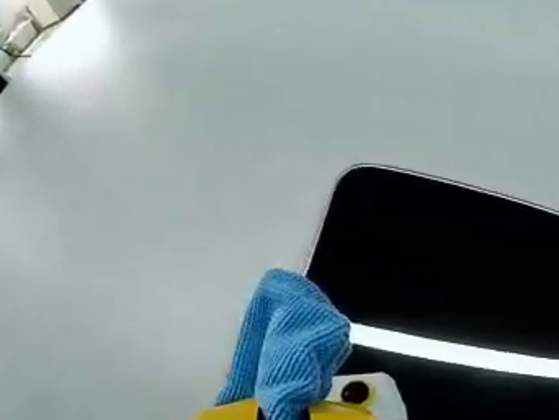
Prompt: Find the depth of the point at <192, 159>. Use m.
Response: 0.209

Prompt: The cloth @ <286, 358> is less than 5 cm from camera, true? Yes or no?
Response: no

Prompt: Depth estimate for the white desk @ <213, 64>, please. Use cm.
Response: 26.1

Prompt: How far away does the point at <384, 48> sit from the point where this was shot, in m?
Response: 0.233

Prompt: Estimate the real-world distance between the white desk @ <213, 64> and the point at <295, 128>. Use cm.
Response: 11.0

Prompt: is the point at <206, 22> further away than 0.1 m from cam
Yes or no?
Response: yes

